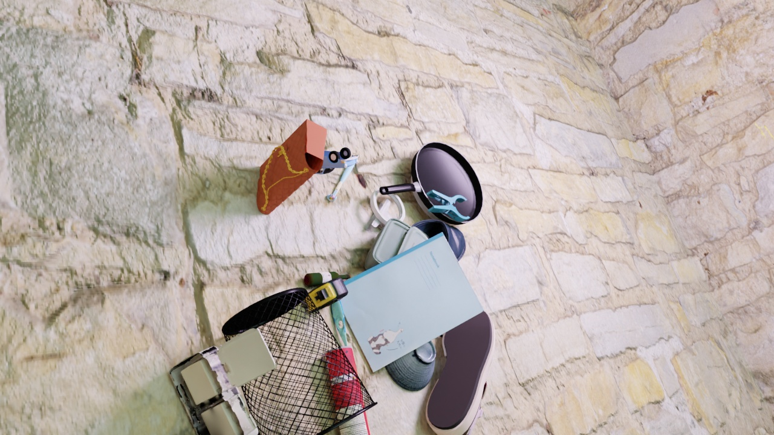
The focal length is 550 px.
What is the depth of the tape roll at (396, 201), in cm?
124.3
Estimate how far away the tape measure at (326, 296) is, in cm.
102.1
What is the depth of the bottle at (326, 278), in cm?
106.9
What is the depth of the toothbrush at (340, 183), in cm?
122.9
